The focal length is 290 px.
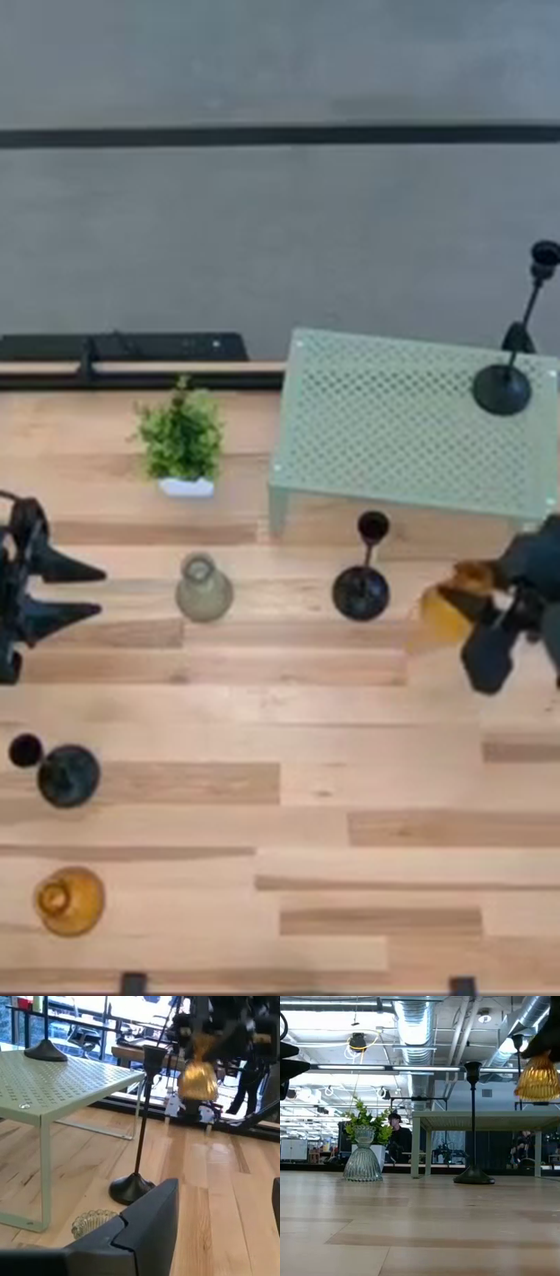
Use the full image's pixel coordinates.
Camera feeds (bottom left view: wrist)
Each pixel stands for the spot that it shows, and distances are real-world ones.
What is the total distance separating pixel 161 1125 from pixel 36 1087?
416 millimetres

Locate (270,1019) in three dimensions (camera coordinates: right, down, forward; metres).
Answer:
(0.184, -0.166, 0.388)

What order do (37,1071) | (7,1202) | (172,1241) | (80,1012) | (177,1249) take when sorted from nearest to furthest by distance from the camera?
(172,1241), (177,1249), (7,1202), (37,1071), (80,1012)

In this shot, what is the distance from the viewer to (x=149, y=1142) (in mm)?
651

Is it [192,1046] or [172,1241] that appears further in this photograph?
[192,1046]

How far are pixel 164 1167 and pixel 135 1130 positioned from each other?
0.161m

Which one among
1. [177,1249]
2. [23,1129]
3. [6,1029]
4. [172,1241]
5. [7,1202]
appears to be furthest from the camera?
[6,1029]

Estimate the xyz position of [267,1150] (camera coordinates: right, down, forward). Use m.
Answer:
(0.325, 0.037, 0.694)

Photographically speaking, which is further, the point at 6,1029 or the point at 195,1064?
the point at 6,1029

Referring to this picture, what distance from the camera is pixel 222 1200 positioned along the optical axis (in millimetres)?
463

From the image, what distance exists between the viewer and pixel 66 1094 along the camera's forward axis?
0.379m

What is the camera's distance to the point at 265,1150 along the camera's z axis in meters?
0.701

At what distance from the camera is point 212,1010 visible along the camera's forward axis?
1.373 feet

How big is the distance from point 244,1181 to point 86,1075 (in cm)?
33.7

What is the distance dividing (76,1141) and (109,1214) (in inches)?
14.51

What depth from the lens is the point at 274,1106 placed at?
72.0 centimetres

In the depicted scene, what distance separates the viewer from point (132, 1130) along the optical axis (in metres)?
0.708

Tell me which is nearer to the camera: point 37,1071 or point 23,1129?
point 37,1071

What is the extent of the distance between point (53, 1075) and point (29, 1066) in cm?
5.0

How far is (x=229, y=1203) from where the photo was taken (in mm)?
453

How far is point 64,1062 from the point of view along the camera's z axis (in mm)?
568

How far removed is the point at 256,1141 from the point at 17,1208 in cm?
58.6

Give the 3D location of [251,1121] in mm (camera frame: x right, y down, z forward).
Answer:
(304, -41, 753)
